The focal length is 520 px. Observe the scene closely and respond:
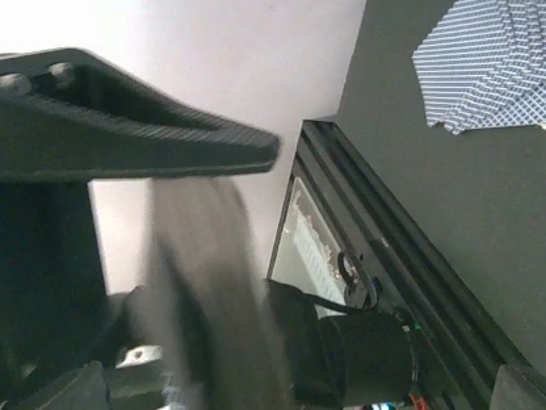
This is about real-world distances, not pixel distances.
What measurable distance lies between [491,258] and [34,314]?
251 millimetres

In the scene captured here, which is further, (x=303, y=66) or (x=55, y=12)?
(x=303, y=66)

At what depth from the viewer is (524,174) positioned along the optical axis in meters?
0.28

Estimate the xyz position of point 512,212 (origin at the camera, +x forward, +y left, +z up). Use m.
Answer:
(0.284, -0.134, -0.004)

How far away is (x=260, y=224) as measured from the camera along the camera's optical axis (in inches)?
26.87

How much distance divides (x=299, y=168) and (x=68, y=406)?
539 mm

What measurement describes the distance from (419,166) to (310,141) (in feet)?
0.71

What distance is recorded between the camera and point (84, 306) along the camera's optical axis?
14.7cm

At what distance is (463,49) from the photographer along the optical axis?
1.062 feet

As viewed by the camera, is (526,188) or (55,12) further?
(55,12)

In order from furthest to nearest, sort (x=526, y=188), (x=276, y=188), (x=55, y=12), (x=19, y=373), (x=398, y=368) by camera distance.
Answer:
(x=276, y=188)
(x=55, y=12)
(x=398, y=368)
(x=526, y=188)
(x=19, y=373)

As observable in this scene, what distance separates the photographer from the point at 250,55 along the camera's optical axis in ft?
1.77

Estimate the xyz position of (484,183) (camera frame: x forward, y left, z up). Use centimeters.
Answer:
(30.7, -12.8, 1.3)

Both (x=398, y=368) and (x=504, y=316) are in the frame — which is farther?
(x=398, y=368)

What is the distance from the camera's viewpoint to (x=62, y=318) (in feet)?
0.47

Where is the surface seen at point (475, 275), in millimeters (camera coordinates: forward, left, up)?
(313, -125, -43)

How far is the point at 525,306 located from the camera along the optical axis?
0.896 ft

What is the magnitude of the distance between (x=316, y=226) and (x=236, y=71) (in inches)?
7.25

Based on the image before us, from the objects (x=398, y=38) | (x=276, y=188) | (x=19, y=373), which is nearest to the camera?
(x=19, y=373)

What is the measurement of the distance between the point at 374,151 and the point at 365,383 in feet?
0.65

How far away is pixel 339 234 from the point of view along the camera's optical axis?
19.39 inches

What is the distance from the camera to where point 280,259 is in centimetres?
67.2
